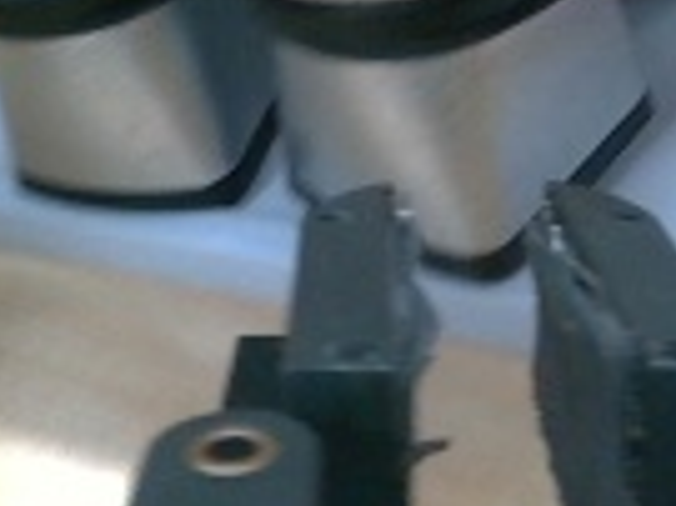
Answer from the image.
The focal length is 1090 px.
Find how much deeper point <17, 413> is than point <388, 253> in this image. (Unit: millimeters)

105 mm

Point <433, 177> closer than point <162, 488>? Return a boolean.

false

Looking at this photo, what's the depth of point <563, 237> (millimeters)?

97 mm

